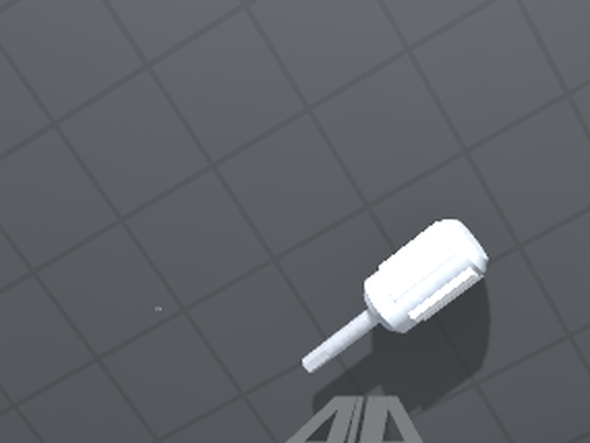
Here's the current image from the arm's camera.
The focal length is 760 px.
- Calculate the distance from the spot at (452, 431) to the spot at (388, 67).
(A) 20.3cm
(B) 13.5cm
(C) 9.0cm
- B
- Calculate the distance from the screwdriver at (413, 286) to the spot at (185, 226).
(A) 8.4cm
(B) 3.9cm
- A
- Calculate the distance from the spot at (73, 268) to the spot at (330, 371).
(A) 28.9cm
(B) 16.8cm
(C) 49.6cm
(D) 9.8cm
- D
